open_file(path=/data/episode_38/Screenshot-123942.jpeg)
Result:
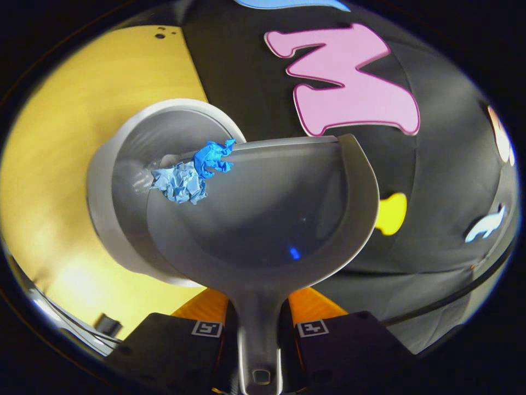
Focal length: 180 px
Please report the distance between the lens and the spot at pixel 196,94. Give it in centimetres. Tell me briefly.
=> 46.5 centimetres.
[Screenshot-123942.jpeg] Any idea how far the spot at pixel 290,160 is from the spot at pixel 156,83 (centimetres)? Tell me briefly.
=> Roughly 48.8 centimetres.
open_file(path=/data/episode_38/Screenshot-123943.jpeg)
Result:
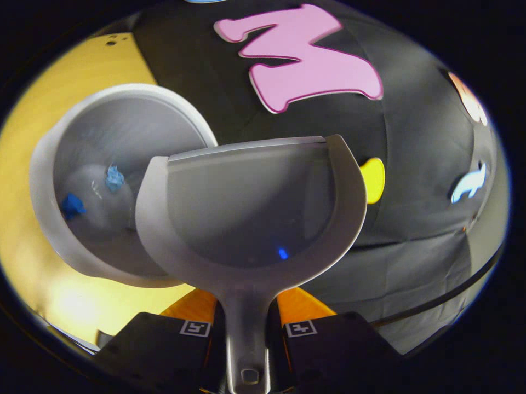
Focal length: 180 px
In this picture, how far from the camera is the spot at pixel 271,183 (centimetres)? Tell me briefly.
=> 16.4 centimetres, roughly.
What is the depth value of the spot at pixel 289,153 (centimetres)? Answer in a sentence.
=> I'd estimate 16.9 centimetres.
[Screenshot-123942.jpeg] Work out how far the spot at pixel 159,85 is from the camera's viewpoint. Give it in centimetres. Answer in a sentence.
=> It's about 33.8 centimetres away.
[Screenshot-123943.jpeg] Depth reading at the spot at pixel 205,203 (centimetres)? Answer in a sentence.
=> I'd say 16.1 centimetres.
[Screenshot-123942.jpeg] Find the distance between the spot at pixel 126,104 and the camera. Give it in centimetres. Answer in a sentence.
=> I'd estimate 27.0 centimetres.
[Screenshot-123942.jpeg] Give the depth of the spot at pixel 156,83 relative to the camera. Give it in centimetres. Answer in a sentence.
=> I'd estimate 32.6 centimetres.
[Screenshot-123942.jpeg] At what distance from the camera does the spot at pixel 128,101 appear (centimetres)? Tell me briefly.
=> 27.1 centimetres from the camera.
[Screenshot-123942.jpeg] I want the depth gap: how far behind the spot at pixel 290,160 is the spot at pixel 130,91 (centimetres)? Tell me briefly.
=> About 9.0 centimetres further away.
